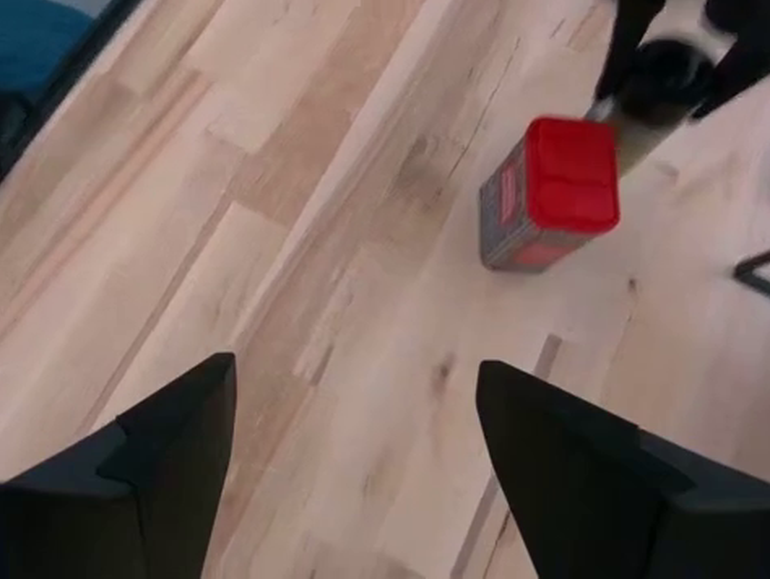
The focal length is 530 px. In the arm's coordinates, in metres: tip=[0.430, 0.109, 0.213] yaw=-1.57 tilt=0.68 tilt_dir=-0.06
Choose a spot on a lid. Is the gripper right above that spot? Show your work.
Lid: pixel (571, 145)
Going straight down, the gripper lands at: (313, 434)
Gap right in the image: about 0.133 m
Gap up in the image: about 0.144 m
Image right, in the arm's axes = (cos(yaw), sin(yaw)) = (cos(-1.57), sin(-1.57)) = (0.001, -1.000)
Image up, in the arm's axes = (-sin(yaw), cos(yaw)) = (1.000, 0.001)
Move = gap right * image right + gap up * image up = 0.133 * (0.001, -1.000) + 0.144 * (1.000, 0.001) = (0.144, -0.133) m
Goal = tip + move = (0.430, 0.109) + (0.144, -0.133) = (0.574, -0.024) m
Length of the move = sqrt(0.144^2 + (-0.133)^2) = 0.196 m
Lined up (within 0.02 m)? 0.196 >= 0.02, so no
